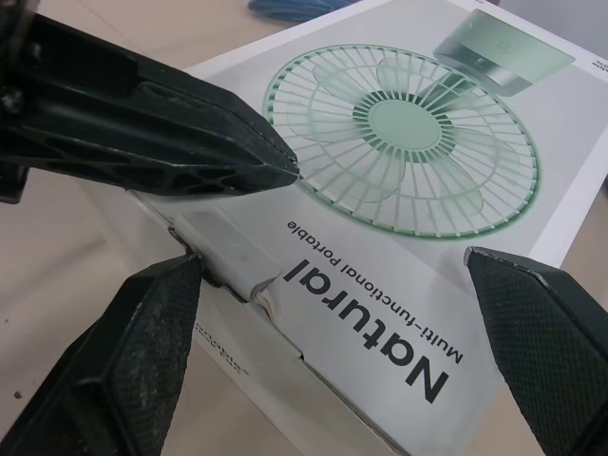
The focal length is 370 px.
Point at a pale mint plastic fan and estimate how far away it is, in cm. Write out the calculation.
Pixel: (400, 140)
Opposite edges: (267, 93), (534, 190)
Size in pixels = √((534 - 267)² + (190 - 93)²) = 284 px
True size ≈ 10.6 cm
Distance = focal length · true size / size in pixels = 370 · 10.6 / 284 = 13.8 cm
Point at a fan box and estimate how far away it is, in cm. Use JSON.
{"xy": [345, 323], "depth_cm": 9.7}
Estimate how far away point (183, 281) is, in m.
0.088
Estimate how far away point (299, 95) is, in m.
0.148
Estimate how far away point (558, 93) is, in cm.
17.6
